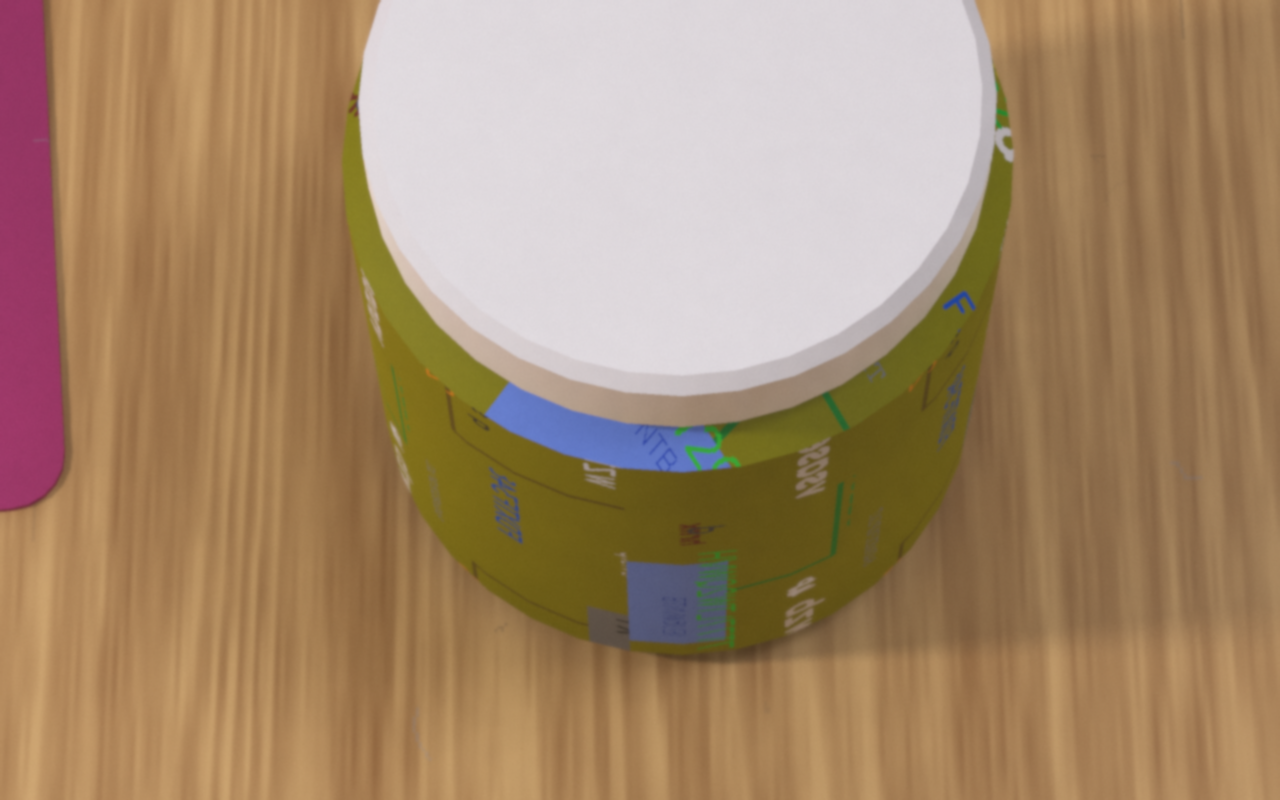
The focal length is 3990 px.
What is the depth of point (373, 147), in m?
0.51
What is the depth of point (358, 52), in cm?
63.1
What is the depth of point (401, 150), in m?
0.51
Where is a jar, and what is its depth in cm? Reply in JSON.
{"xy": [677, 294], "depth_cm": 50.2}
